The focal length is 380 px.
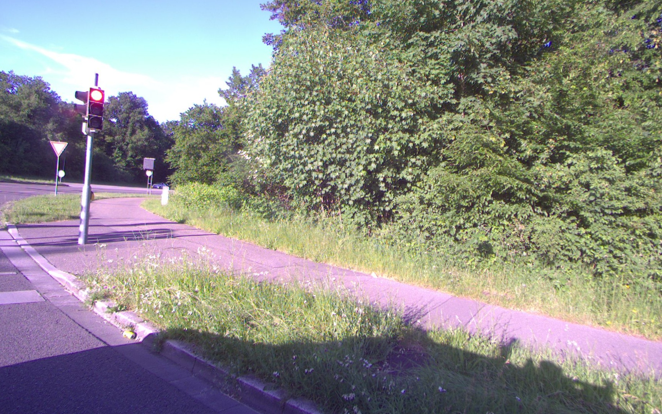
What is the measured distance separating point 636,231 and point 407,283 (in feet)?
14.4

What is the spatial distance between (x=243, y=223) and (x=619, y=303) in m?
9.77

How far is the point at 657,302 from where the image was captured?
6166mm

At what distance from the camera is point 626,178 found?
7.13 meters

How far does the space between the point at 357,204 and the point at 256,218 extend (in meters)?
3.67

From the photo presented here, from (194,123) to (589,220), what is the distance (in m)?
26.5

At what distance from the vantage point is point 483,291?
6845mm

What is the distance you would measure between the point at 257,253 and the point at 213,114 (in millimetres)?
22924

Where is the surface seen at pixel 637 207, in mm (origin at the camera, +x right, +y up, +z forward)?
(5343, -3, 6699)

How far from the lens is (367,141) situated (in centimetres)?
886

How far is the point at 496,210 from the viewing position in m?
7.98

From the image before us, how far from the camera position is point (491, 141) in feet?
26.2

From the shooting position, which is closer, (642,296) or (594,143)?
(642,296)

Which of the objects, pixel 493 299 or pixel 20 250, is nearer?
pixel 493 299

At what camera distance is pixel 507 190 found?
7717 millimetres

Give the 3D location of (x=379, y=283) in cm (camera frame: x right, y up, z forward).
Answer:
(90, -136, 699)

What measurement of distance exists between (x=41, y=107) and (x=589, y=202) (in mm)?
78015

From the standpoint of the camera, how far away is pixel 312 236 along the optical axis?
9796 mm

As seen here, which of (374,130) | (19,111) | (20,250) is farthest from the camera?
(19,111)

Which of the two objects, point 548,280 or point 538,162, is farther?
point 538,162

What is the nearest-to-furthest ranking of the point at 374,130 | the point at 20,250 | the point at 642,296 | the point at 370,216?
1. the point at 642,296
2. the point at 20,250
3. the point at 374,130
4. the point at 370,216

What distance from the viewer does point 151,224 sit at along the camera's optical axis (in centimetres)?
1213

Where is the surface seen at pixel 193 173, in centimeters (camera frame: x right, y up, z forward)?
(-1011, 236, 2744)
